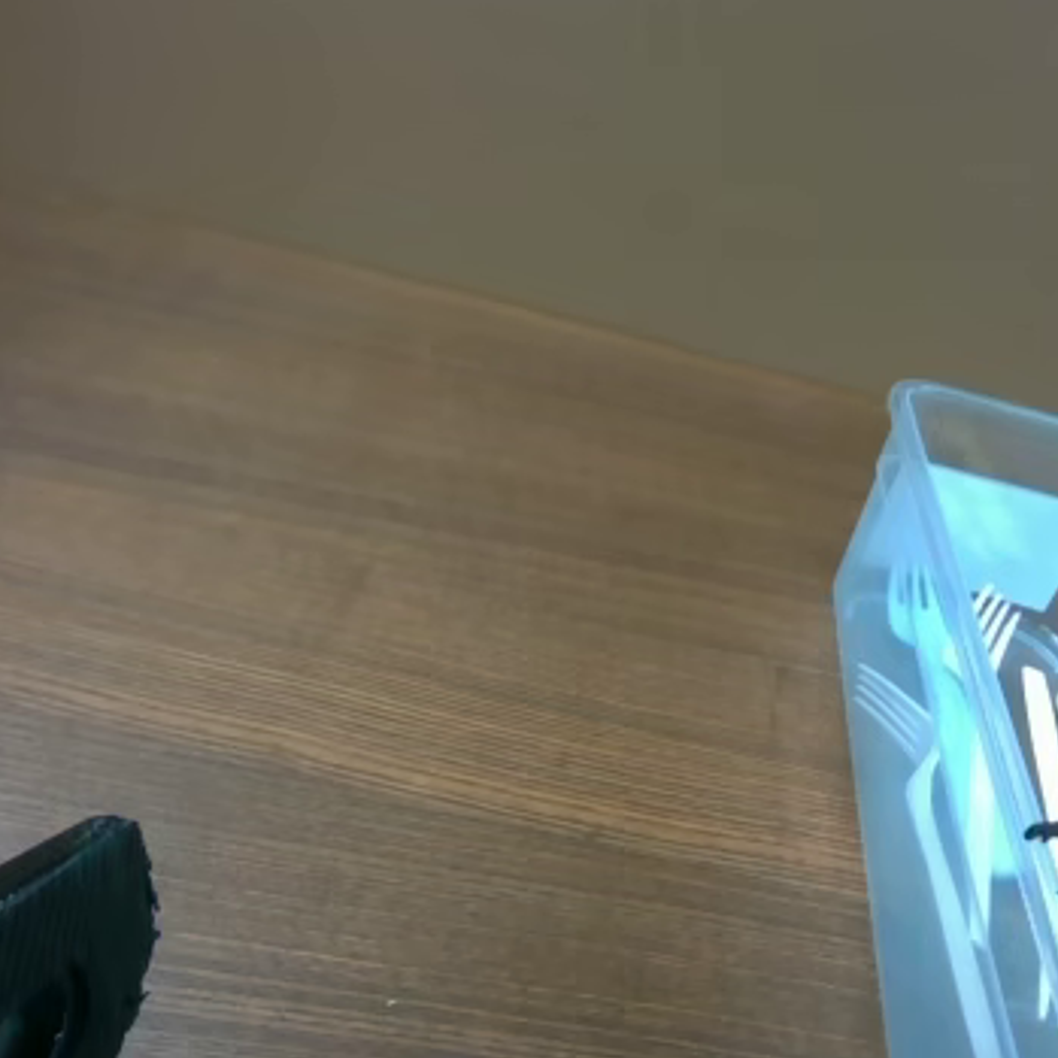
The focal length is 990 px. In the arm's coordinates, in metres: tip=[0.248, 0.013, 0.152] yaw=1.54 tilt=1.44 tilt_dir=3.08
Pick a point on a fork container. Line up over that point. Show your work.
Fork container: pixel (904, 626)
Spot straight below the gripper: below the image
Offset right in the image ≈ 0.121 m
Offset up in the image ≈ 0.192 m
Image right, in the arm's axes = (cos(yaw), sin(yaw)) = (cos(1.54), sin(1.54)) = (0.031, 1.000)
Image up, in the arm's axes = (-sin(yaw), cos(yaw)) = (-1.000, 0.031)
Move = offset right * image right + offset up * image up = 0.121 * (0.031, 1.000) + 0.192 * (-1.000, 0.031) = (-0.188, 0.127) m
Target = tip + move = (0.248, 0.013) + (-0.188, 0.127) = (0.060, 0.140) m
Distance to move = sqrt((-0.188)^2 + 0.127^2) = 0.227 m
Lined up to begin with (within 0.02 m)? 0.227 >= 0.02, so no
